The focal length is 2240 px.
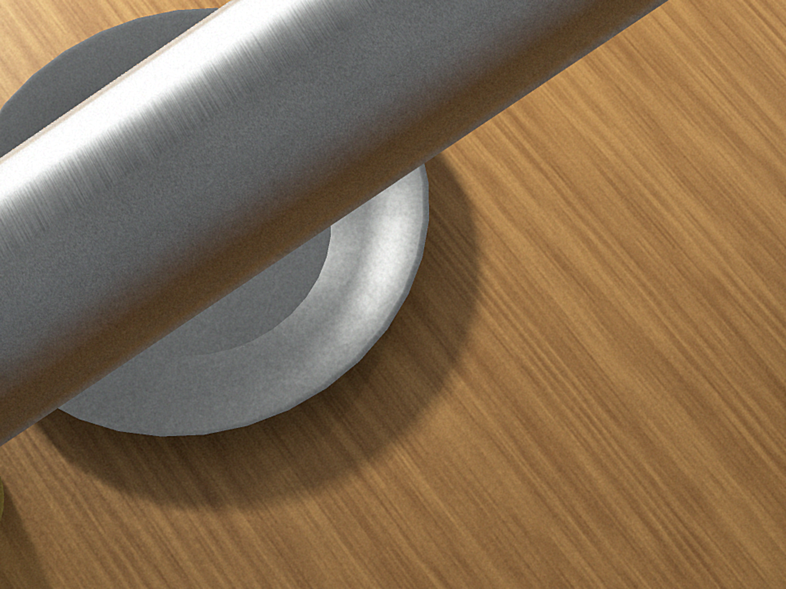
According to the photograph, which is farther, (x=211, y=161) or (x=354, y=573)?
(x=354, y=573)

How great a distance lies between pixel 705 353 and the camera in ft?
3.15

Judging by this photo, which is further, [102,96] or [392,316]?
[392,316]

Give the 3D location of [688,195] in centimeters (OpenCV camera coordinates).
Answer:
(13.1, -4.4, 99.2)

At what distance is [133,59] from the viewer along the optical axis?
1028 mm

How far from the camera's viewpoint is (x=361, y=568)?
93.2cm

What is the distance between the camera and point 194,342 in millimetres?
978

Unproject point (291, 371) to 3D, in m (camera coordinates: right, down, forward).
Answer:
(-0.043, 0.033, 0.955)

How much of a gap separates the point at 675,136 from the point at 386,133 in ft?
1.63

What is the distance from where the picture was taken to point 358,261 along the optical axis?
981 mm

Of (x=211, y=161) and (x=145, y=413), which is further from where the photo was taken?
(x=145, y=413)

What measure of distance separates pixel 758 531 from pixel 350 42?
0.46 metres

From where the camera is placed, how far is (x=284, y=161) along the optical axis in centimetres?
52.4

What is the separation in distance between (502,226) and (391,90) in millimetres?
475

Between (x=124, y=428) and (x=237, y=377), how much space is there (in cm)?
5.4

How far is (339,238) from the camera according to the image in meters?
0.99

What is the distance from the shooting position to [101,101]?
0.54 m

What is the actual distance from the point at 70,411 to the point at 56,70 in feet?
0.56

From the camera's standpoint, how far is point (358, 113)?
522 mm

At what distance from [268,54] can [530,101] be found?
50.6cm

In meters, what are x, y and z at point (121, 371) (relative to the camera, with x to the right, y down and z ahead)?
(-0.117, 0.033, 0.969)
